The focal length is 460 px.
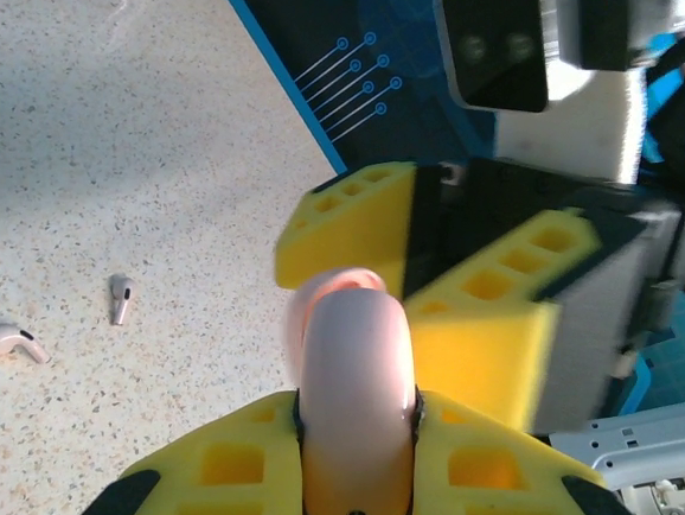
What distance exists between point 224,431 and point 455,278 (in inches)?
2.48

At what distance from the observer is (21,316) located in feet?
0.845

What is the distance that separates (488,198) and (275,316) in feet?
0.976

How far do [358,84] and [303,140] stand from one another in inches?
5.33

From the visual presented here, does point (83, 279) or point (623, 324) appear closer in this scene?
point (623, 324)

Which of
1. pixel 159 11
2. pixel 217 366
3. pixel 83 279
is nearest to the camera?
pixel 83 279

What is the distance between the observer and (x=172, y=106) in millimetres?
443

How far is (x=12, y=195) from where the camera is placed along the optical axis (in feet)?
0.925

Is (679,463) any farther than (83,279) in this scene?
Yes

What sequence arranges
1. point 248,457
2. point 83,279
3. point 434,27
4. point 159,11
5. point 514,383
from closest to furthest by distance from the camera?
point 248,457 → point 514,383 → point 83,279 → point 159,11 → point 434,27

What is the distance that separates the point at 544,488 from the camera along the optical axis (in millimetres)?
64

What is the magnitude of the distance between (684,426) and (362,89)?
1.868ft

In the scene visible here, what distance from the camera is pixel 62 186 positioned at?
0.312 meters

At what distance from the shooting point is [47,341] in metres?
0.263

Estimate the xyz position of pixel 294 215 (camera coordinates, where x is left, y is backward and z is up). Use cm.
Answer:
(1.7, -16.1, 1.5)

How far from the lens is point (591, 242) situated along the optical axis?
0.363 ft

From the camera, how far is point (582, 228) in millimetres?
116

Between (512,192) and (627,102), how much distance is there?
44 millimetres

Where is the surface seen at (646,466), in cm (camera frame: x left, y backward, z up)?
(-26.2, -39.1, -18.1)

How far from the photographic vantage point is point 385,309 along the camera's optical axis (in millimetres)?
85

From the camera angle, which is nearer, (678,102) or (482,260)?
(482,260)

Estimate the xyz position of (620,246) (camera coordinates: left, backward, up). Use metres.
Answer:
(-0.066, -0.108, 0.003)

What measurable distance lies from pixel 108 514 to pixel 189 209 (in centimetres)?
36.3
